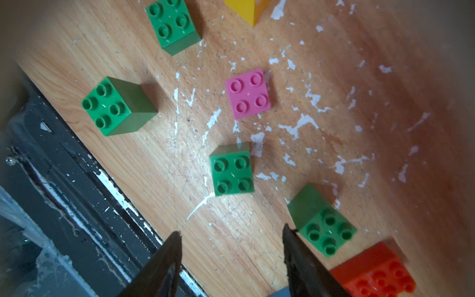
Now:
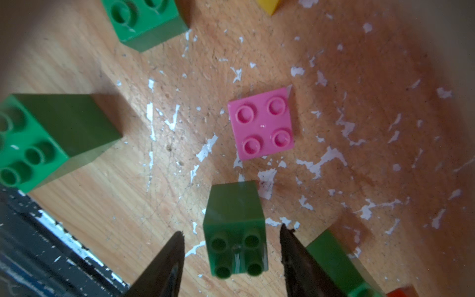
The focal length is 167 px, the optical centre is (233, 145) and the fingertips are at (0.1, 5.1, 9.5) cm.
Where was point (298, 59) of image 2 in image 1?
[273, 52]
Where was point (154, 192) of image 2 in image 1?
[177, 153]
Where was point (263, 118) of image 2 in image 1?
[247, 88]
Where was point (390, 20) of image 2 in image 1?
[334, 22]
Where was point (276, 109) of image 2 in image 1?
[255, 81]
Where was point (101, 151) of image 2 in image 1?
[144, 122]
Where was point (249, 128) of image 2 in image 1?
[239, 95]
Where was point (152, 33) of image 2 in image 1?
[179, 42]
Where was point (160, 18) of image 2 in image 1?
[184, 32]
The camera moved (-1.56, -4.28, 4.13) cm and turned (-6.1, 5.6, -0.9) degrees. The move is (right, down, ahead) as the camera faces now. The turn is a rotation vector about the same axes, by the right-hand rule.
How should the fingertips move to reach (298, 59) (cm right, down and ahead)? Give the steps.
In image 1: (273, 52)
Lens distortion: small
With the camera's turn undone = (273, 52) rotated by (6.1, -5.6, 0.9) degrees = (260, 30)
Parallax in x = 260 - 298 = -38 px
Pixels from centre = 260 - 233 = 27 px
Depth = (focal length * move right - pixels from centre * move ahead) / parallax = (167 * (-1.56) - 27 * 4.13) / (-38) = (-260.52 - 111.51) / (-38) = -372.03 / (-38) = 9.8 cm
Right of the camera ~ 3.9 cm
Down from the camera ~ -4.8 cm
Offset = (right, down, depth) - fingertips = (3.9, -4.8, 9.8) - (0.1, 5.1, 9.5) = (3.8, -9.9, 0.3) cm
If I closed now, would that point be between the fingertips? no
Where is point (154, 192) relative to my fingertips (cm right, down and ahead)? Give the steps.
In image 1: (177, 153)
Lens distortion: small
With the camera's turn undone = (177, 153) rotated by (6.1, -5.6, 0.9) degrees = (158, 134)
Parallax in y = 134 - 192 = -58 px
Pixels from centre = 134 - 145 = -11 px
Depth = (focal length * move down - pixels from centre * move ahead) / parallax = (167 * (-4.28) - (-11) * 4.13) / (-58) = (-714.76 - (-45.43)) / (-58) = -669.33 / (-58) = 11.5 cm
Right of the camera ~ -5.5 cm
Down from the camera ~ 3.0 cm
Offset = (right, down, depth) - fingertips = (-5.5, 3.0, 11.5) - (0.1, 5.1, 9.5) = (-5.6, -2.1, 2.0) cm
If I closed now, would that point be between the fingertips? no
